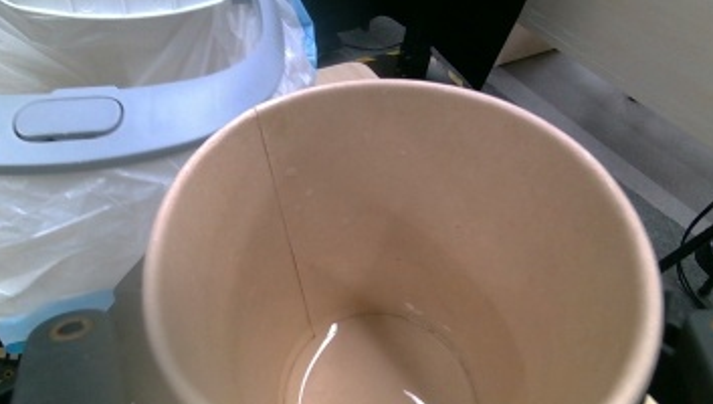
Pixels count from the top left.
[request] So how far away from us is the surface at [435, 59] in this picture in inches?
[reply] 70.9 inches
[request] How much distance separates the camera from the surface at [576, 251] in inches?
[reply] 3.5 inches
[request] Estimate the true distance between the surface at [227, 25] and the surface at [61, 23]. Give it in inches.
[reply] 4.2 inches
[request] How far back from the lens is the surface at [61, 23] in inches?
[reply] 10.8 inches
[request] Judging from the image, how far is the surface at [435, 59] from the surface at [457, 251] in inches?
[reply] 70.5 inches
